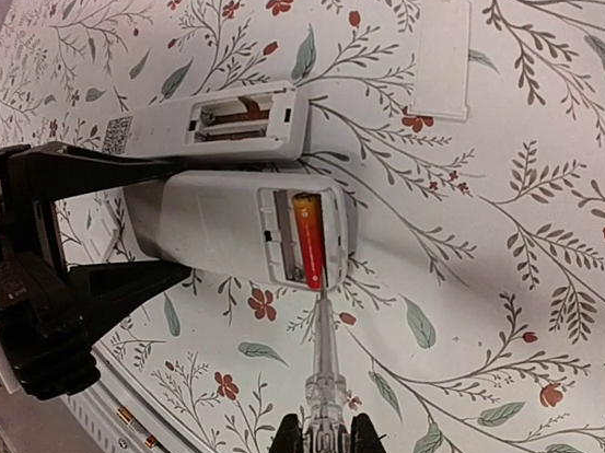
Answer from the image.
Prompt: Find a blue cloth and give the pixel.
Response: I don't see any blue cloth in this image.

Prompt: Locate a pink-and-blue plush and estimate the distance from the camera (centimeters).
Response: I can't find the pink-and-blue plush in this picture.

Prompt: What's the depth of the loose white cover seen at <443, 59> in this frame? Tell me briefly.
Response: Around 15.0 cm.

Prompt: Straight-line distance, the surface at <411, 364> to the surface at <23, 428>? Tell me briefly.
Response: I get 59.7 cm.

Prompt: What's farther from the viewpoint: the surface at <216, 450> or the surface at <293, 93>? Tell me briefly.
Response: The surface at <216, 450> is further away.

